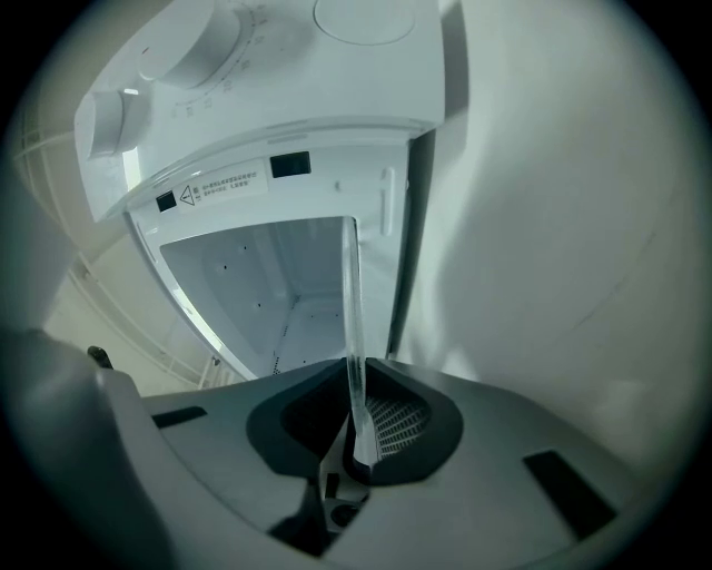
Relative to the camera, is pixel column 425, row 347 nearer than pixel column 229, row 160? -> no
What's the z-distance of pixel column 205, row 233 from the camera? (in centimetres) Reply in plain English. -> It's 9.2 centimeters away.
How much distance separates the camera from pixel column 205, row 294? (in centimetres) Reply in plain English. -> Estimated at 15.1 centimeters.
